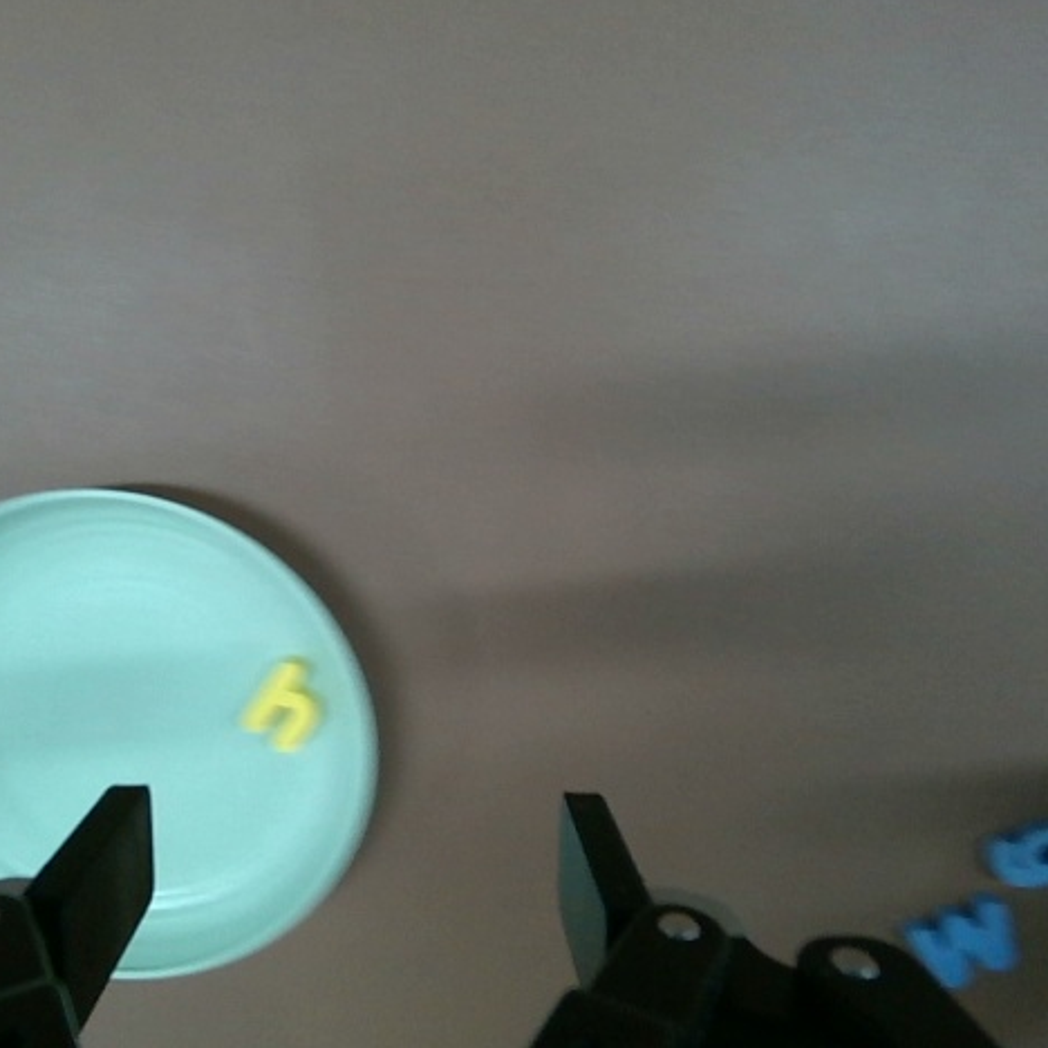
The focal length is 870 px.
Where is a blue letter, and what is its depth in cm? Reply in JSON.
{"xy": [1042, 856], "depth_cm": 35.5}
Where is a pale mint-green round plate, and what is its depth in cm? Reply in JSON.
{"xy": [77, 643], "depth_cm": 34.3}
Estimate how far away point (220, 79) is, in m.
0.307
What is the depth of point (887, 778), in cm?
35.2
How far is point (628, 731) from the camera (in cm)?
35.0
